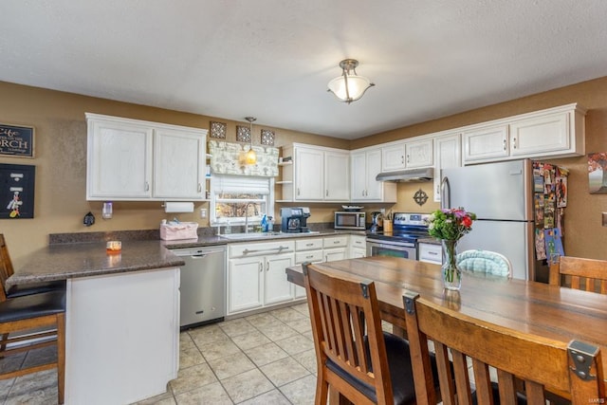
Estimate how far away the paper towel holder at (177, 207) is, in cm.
340.0
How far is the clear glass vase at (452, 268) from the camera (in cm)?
152.0
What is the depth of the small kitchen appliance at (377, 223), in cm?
450.0
